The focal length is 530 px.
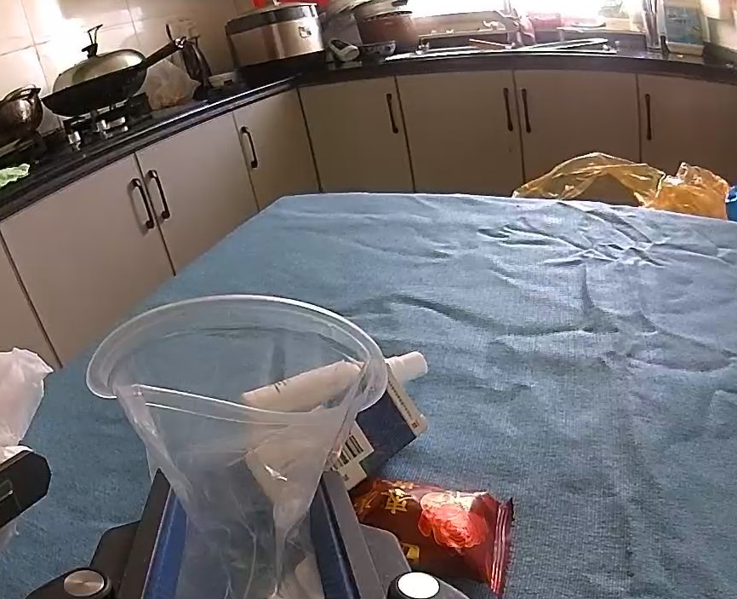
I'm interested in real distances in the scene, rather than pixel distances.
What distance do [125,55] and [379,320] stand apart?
4.320 ft

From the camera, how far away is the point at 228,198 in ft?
4.622

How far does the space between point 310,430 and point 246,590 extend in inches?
1.52

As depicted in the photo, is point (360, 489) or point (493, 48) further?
point (493, 48)

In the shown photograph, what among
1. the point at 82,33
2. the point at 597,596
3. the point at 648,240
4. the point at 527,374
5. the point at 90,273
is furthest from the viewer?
the point at 82,33

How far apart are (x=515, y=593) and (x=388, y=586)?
0.122m

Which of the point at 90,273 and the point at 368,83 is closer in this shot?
the point at 90,273

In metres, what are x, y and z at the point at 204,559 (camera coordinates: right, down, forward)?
(-0.033, 0.056, 0.098)

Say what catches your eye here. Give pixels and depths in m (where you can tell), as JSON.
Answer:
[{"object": "crumpled clear plastic cup", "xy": [245, 408]}, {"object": "red snack packet", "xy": [441, 523], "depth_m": 0.169}]

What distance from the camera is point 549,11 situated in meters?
1.676

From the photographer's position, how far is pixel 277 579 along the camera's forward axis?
0.100m

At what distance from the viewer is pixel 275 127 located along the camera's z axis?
5.179 ft

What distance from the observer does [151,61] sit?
1195 millimetres

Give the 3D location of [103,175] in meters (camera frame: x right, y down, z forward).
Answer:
(-0.563, -0.283, 1.013)

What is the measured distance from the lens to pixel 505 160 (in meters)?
1.520

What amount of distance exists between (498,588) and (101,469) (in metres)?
0.207

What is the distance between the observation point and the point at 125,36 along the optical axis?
1605mm

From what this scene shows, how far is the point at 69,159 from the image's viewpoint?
3.182 feet
